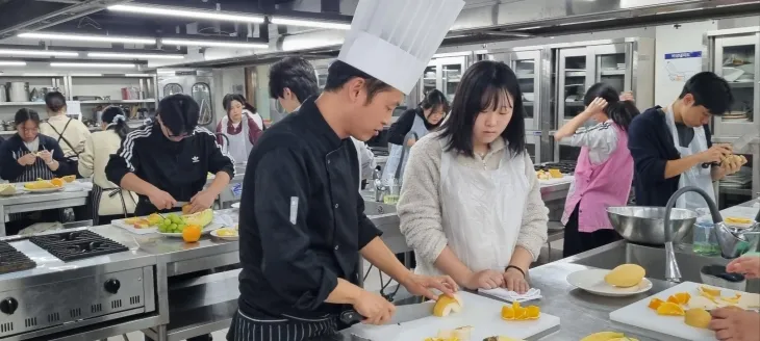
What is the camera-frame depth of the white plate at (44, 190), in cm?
486.3
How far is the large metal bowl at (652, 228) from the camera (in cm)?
231.8
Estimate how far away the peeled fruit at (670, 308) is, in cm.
151.9
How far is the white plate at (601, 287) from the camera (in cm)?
179.0
